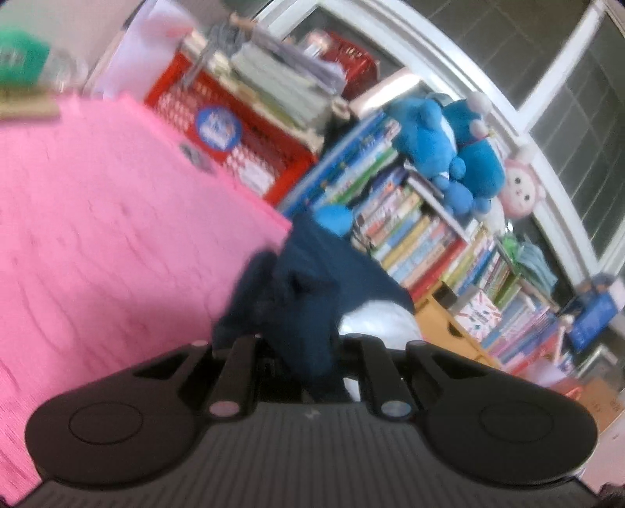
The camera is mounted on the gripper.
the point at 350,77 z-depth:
48.3 centimetres
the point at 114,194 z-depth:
21.7 centimetres
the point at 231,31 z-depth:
44.9 centimetres
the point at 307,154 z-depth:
49.3 centimetres
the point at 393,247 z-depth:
62.0 centimetres
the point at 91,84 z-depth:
31.0 centimetres
